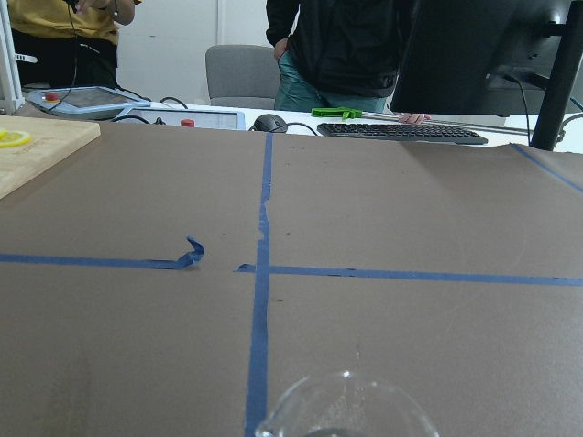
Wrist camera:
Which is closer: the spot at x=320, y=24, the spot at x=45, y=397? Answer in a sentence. The spot at x=45, y=397 is closest.
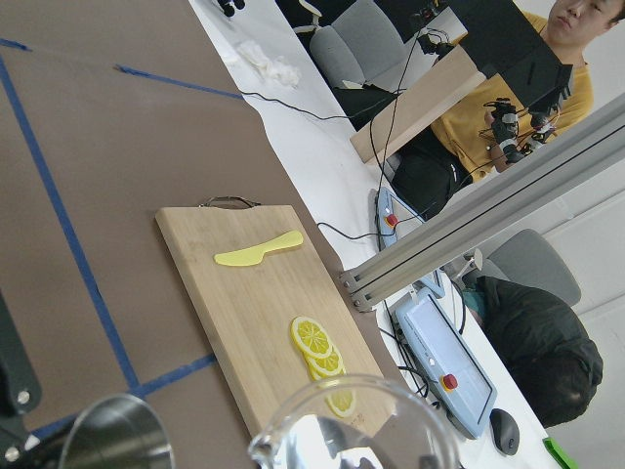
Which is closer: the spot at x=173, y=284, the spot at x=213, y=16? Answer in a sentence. The spot at x=173, y=284 is closest.
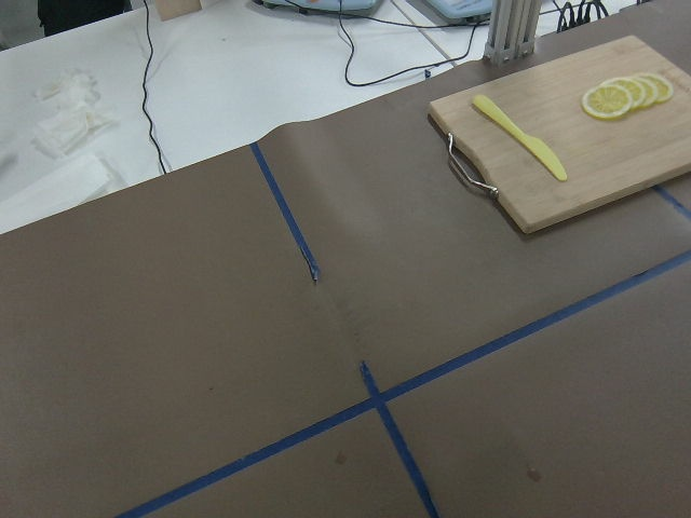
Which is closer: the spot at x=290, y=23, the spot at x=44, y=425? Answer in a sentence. The spot at x=44, y=425 is closest.
